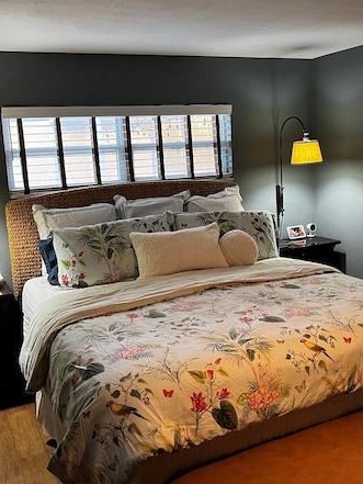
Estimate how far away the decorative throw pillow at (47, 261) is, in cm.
336.3
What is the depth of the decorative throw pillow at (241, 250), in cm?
334.2
